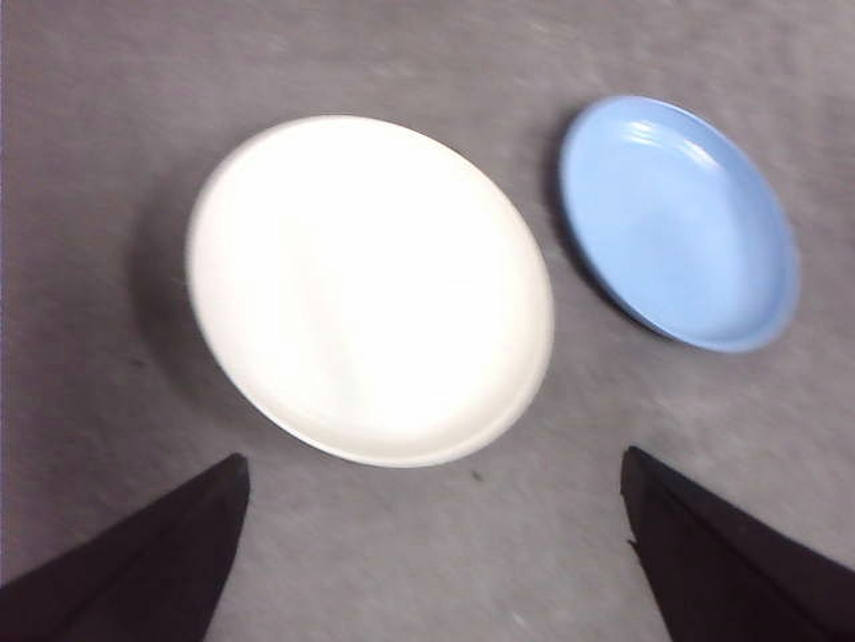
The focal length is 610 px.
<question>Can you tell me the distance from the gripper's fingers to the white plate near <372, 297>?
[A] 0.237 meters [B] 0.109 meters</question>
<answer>A</answer>
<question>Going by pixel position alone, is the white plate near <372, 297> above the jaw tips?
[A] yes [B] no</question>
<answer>A</answer>
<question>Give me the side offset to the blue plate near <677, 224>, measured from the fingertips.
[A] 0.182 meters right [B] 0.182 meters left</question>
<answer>A</answer>
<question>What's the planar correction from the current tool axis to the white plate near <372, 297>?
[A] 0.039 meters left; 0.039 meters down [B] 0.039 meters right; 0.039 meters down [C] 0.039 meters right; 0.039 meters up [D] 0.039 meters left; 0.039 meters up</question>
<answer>A</answer>
